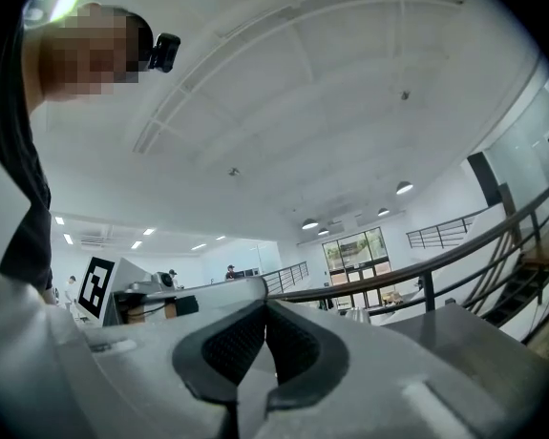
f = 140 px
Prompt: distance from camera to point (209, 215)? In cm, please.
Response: 297.8 cm

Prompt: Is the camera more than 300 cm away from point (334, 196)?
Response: yep

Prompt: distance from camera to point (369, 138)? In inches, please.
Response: 124.8 in

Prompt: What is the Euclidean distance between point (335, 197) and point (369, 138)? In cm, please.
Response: 275.0 cm

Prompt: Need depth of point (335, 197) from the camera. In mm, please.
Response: 5641 mm

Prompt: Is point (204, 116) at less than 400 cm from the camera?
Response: yep

